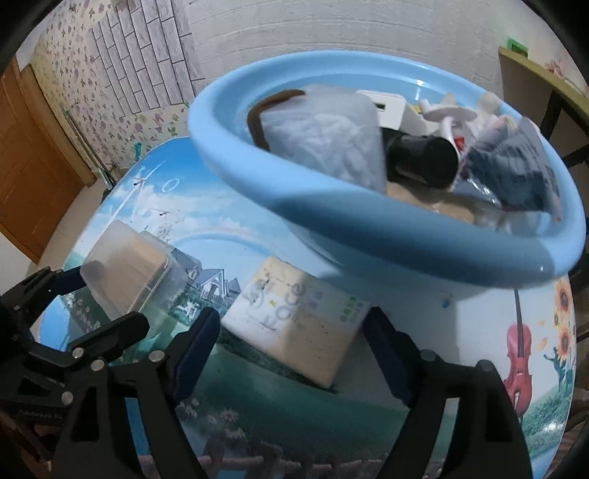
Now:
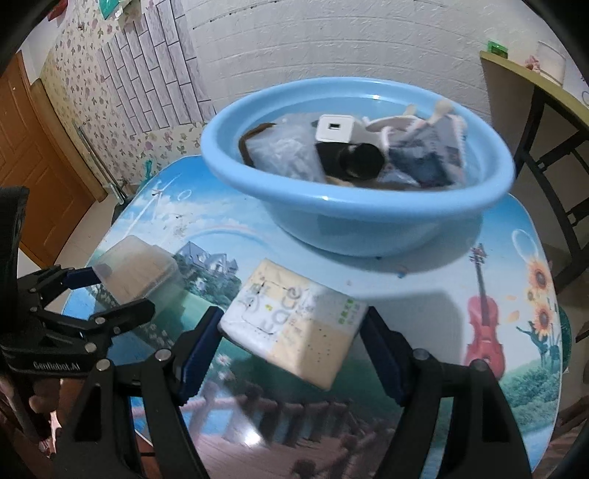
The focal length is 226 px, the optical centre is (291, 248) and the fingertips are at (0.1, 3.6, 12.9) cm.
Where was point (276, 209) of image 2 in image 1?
[298, 218]
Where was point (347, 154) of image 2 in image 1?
[401, 147]
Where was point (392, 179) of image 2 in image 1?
[468, 192]
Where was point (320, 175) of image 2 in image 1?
[380, 179]
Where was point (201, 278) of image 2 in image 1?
[192, 302]
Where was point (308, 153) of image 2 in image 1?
[369, 141]
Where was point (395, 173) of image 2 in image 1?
[473, 184]
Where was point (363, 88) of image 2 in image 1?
[390, 68]
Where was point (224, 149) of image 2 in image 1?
[224, 123]
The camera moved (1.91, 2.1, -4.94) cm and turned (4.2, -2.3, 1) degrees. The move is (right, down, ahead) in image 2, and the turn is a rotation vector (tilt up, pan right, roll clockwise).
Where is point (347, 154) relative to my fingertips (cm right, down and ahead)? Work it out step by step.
Same point in image 1: (401, 147)
Lens distortion: too large to triangulate
Depth ≈ 13.1 cm
Right of the camera ≈ 3.5 cm
Down from the camera ≈ -5.9 cm
Offset = (right, down, depth) - fingertips = (3.5, -5.9, 13.1) - (0.1, 3.6, 12.9) = (3.4, -9.5, 0.2) cm
Would the fingertips close on that exact spot? no
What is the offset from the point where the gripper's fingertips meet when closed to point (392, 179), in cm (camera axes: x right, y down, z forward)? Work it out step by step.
Same point in image 1: (468, 192)
Lens distortion: too large to triangulate
Depth ≈ 12.4 cm
Right of the camera ≈ 6.1 cm
Down from the camera ≈ -4.2 cm
Offset = (right, down, depth) - fingertips = (6.1, -4.2, 12.4) - (0.1, 3.6, 12.9) = (6.0, -7.8, -0.5) cm
Would the fingertips close on that exact spot? no
